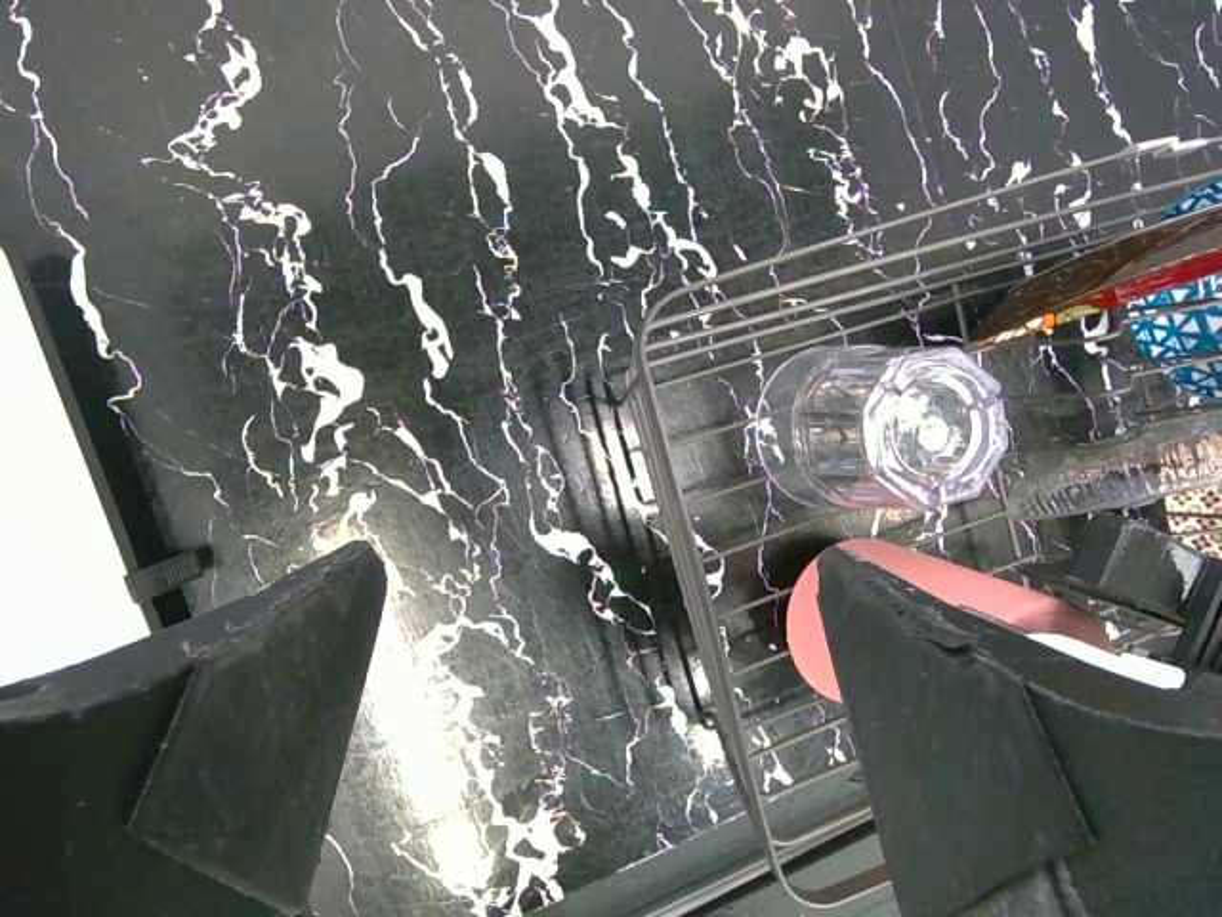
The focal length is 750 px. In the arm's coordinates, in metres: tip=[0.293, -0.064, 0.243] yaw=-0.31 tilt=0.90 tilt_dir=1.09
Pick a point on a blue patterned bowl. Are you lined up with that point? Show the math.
Blue patterned bowl: at (1190, 333)
Where the gripper would land if lowered vertically: (512, 511)
Error right in the image ≈ 0.380 m
Error up in the image ≈ 0.103 m
Image right, in the arm's axes = (cos(yaw), sin(yaw)) = (cos(-0.31), sin(-0.31)) = (0.952, -0.305)
Image up, in the arm's axes = (-sin(yaw), cos(yaw)) = (0.305, 0.952)
Move = error right × image right + error up × image up = 0.380 × (0.952, -0.305) + 0.103 × (0.305, 0.952) = (0.393, -0.018) m
Target = tip + move = (0.293, -0.064) + (0.393, -0.018) = (0.686, -0.082) m
Distance to move = √(0.393² + (-0.018)²) = 0.393 m
Lined up (within 0.02 m)? 0.393 ≥ 0.02, so no
